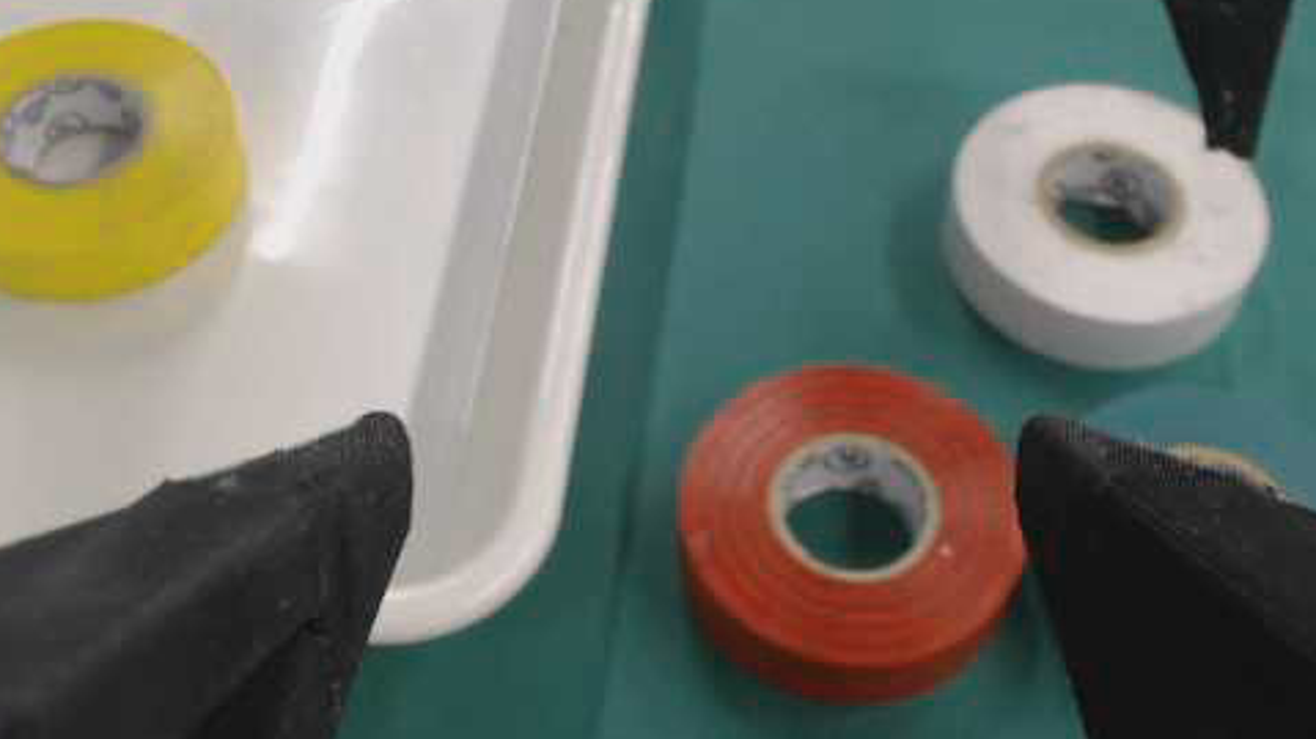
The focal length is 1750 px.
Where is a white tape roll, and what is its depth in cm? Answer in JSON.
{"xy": [1108, 240], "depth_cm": 43.7}
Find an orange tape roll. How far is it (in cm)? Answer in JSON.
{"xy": [820, 630], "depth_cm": 34.9}
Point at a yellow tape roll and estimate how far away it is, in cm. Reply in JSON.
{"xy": [75, 152], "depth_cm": 42.7}
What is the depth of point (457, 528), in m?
0.375
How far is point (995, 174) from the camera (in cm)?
42.5
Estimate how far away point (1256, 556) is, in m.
0.118
